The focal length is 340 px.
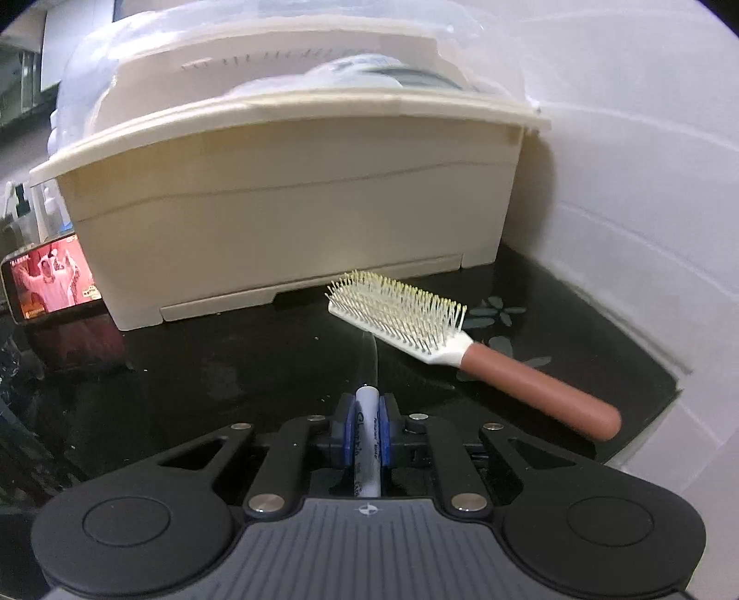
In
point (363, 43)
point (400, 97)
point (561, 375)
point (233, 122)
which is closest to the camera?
point (233, 122)

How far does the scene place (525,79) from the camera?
0.857 ft

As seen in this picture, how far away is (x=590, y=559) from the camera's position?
0.04 metres

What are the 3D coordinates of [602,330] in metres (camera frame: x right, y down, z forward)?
(0.193, 0.008, 0.239)

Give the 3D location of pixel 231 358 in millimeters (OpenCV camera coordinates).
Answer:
(-93, 25, 215)

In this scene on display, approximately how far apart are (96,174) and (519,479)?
262mm

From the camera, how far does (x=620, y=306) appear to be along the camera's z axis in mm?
241

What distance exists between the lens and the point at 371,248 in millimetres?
272

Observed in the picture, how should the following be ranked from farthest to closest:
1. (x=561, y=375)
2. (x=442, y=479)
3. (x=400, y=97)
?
(x=561, y=375) → (x=400, y=97) → (x=442, y=479)

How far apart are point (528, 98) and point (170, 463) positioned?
0.39 m

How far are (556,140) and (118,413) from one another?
42.0 cm

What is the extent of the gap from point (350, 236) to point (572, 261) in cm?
21.3

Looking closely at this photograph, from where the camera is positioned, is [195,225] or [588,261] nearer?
[195,225]

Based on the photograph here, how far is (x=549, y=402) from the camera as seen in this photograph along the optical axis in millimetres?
165

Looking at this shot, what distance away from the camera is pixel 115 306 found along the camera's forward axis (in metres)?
0.22

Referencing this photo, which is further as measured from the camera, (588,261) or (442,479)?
(588,261)

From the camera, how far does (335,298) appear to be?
249mm

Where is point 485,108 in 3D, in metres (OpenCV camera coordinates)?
(0.081, -0.150, 0.198)

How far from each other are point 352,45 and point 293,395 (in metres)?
0.33

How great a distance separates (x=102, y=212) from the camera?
0.574 feet

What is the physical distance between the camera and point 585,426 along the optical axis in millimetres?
152

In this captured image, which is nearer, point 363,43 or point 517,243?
point 363,43

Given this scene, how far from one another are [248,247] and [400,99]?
146 millimetres
